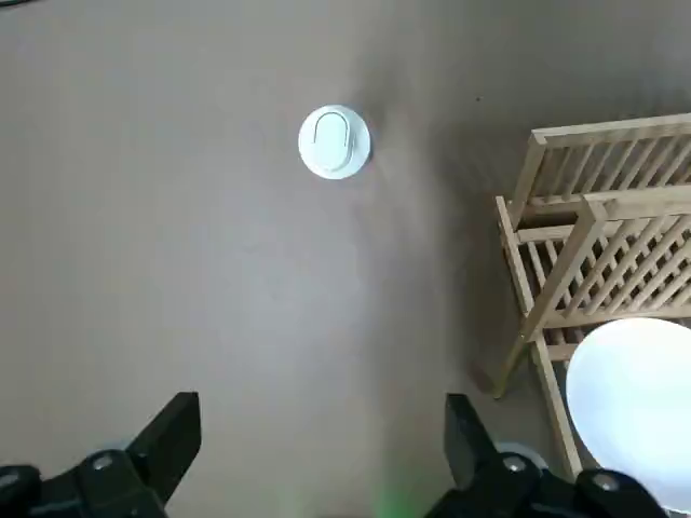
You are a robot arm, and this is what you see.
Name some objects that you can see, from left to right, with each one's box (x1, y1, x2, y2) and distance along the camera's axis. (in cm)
white round plastic lid: [298, 105, 370, 179]; 32.5 cm
wooden dish rack: [494, 113, 691, 477]; 31.0 cm
white round plastic lid: [567, 318, 691, 513]; 44.4 cm

